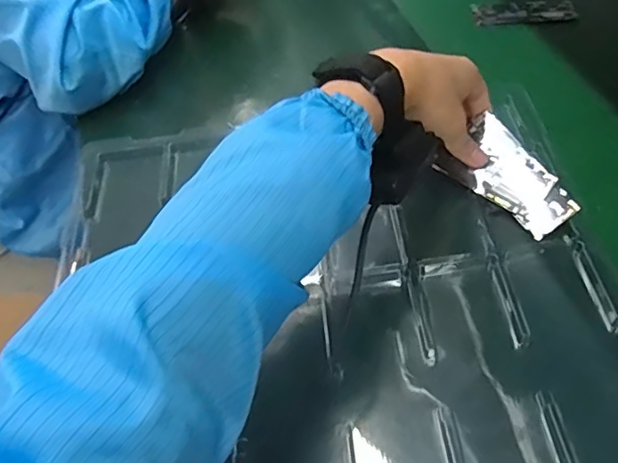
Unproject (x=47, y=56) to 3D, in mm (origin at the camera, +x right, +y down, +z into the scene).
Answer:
(-258, -173, 589)

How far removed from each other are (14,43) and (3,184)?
0.305 meters

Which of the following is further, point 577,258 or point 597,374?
point 577,258

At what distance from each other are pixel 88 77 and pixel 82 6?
0.235ft

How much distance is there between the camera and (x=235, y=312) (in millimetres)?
270

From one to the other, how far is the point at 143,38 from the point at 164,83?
5.9 centimetres

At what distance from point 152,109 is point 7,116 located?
0.268m

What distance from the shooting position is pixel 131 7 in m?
0.640

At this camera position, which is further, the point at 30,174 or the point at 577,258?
the point at 30,174

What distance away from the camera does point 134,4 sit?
64.5cm

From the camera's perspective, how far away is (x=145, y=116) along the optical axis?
63.5cm

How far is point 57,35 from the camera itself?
0.589 metres

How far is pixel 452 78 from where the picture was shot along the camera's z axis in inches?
15.78

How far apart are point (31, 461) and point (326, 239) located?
18.0 cm

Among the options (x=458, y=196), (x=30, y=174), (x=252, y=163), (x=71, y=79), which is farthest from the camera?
(x=30, y=174)

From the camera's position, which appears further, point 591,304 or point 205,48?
point 205,48

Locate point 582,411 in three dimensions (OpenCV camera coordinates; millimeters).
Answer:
(193, 127, 365)

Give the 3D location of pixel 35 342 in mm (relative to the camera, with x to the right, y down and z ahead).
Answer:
(-115, 47, 244)

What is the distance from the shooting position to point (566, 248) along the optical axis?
0.421 m

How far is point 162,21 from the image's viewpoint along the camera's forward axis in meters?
0.656

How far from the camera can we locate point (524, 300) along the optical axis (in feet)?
1.389

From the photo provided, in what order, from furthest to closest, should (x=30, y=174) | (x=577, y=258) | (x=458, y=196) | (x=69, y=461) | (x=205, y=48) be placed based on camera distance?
(x=30, y=174) → (x=205, y=48) → (x=458, y=196) → (x=577, y=258) → (x=69, y=461)

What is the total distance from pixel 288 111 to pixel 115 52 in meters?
0.366
